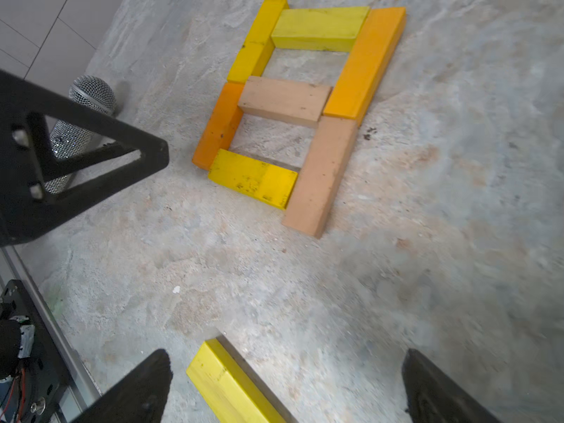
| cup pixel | Not visible |
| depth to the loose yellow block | 0.169 metres |
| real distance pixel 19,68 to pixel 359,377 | 0.691 metres |
